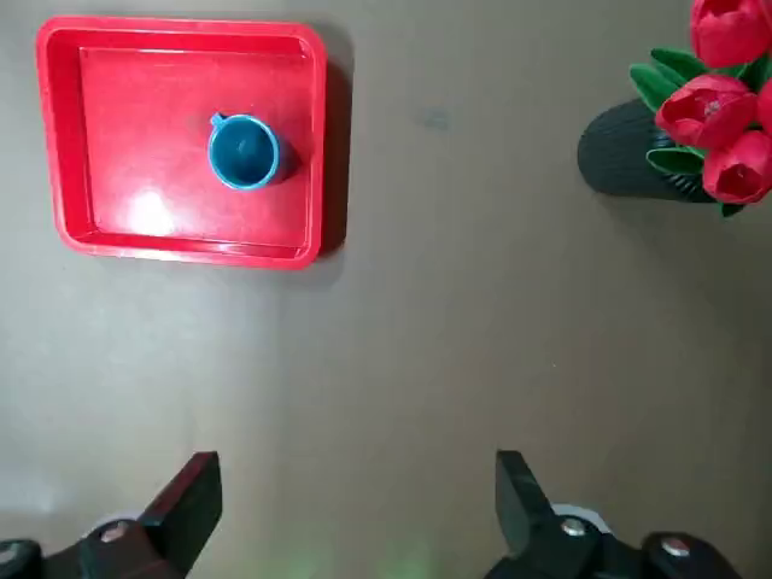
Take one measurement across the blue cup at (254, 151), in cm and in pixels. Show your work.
Real size ≈ 7.8 cm
Opposite edges: (209, 151), (284, 151)
Size in pixels = 284 − 209 = 75 px
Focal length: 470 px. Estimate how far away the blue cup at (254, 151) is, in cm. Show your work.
Distance from the camera = focal length × real size / size in pixels = 470 × 7.8 / 75 = 48.9 cm
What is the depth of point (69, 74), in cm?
54.0
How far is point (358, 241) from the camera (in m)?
0.561
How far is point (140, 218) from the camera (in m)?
0.582
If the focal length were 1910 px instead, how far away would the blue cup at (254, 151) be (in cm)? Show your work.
Distance from the camera = focal length × real size / size in pixels = 1910 × 7.8 / 75 = 198.6 cm
